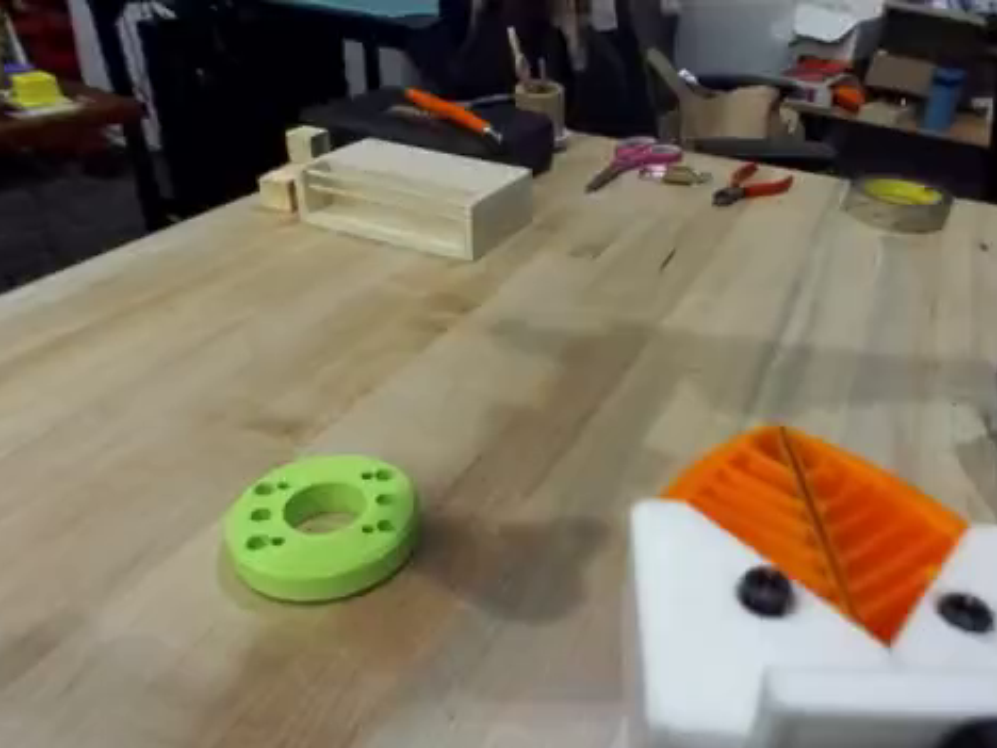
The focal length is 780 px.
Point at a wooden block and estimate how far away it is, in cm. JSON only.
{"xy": [442, 203], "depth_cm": 66.5}
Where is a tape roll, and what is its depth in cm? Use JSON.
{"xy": [895, 203], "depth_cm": 78.7}
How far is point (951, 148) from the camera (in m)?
2.215
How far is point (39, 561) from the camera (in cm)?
36.3
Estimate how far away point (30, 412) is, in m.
0.458
